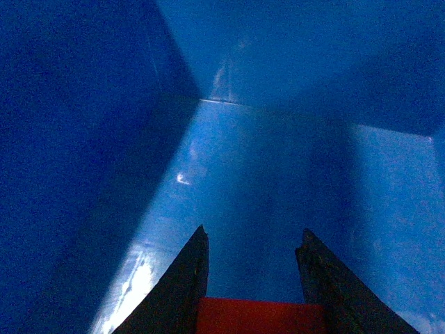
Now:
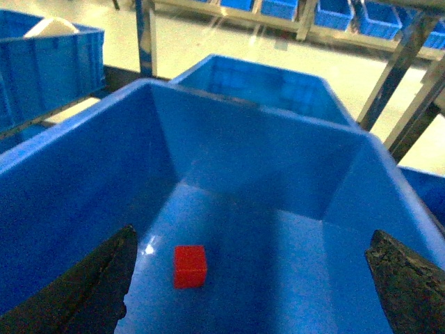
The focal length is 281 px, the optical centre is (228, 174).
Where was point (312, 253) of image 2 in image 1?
[421, 194]
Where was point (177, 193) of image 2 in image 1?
[203, 114]
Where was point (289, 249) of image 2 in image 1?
[382, 190]
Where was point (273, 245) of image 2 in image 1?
[355, 186]
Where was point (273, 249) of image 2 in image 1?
[356, 192]
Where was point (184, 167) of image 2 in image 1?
[208, 73]
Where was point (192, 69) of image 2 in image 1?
out of view
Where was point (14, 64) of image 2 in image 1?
out of view
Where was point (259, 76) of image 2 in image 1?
out of view
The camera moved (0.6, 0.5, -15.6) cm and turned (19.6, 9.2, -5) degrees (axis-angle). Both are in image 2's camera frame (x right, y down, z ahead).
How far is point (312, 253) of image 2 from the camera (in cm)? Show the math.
Same point in image 1: (421, 194)
Lens distortion: small
With the camera's turn undone = (421, 194) rotated by (-19.6, -9.2, 5) degrees = (368, 306)
Shift in x = 368 - 312 = 56 px
Pixels from centre = 368 - 228 = 140 px
Depth = (focal length * move right - pixels from centre * move ahead) / shift = (281 * 0.6 - 140 * (-15.6)) / 56 = (168.6 - (-2184)) / 56 = 2352.6 / 56 = 42.0 cm
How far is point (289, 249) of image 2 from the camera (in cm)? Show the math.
Same point in image 1: (382, 190)
Lens distortion: small
With the camera's turn undone = (382, 190) rotated by (-19.6, -9.2, 5) degrees = (332, 300)
Shift in y = 300 - 249 = 51 px
Pixels from centre = 300 - 174 = 126 px
Depth = (focal length * move down - pixels from centre * move ahead) / shift = (281 * 0.5 - 126 * (-15.6)) / 51 = (140.5 - (-1965.6)) / 51 = 2106.1 / 51 = 41.3 cm
